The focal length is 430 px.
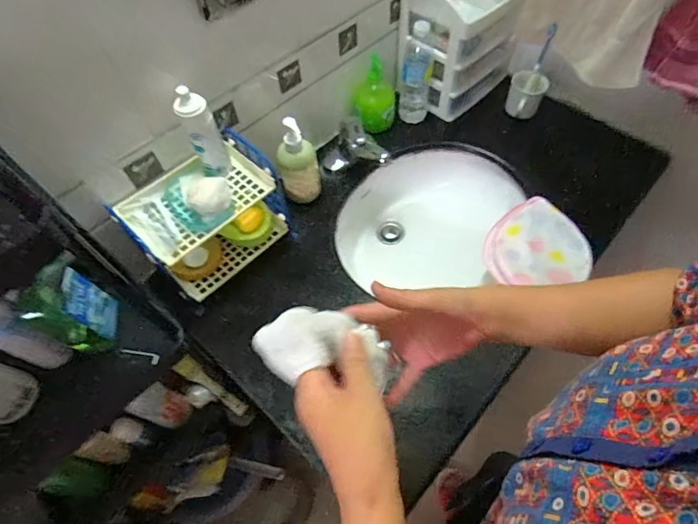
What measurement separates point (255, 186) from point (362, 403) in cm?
49.4

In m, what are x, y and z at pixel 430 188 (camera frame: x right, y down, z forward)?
(0.198, -0.178, 1.024)

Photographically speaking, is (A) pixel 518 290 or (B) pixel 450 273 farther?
(B) pixel 450 273

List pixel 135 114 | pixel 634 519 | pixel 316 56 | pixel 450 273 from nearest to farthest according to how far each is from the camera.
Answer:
pixel 634 519 → pixel 135 114 → pixel 316 56 → pixel 450 273

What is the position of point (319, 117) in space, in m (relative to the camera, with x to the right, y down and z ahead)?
(-0.065, -0.327, 0.969)

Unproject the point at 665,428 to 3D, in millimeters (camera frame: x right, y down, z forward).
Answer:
(177, 93, 232)

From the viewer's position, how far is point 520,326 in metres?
0.417

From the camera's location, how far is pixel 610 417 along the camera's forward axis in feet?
0.894

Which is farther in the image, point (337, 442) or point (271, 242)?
point (271, 242)

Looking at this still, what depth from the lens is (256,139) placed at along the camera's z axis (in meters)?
0.836

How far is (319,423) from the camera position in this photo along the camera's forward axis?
0.307 m

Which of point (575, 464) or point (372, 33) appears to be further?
point (372, 33)

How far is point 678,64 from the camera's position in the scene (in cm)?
64.5

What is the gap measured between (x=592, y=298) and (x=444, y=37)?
0.689m

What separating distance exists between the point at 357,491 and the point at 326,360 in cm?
9.3

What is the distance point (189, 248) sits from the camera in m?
0.663

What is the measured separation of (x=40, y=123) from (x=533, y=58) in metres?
0.941

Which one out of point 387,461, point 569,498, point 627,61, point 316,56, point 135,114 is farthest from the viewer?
point 316,56

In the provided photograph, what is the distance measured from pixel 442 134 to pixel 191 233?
646 mm

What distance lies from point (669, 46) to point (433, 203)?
52.7 cm

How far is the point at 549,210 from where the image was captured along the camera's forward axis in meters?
0.780

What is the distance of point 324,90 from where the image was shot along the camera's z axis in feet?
3.001

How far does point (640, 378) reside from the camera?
0.273 meters
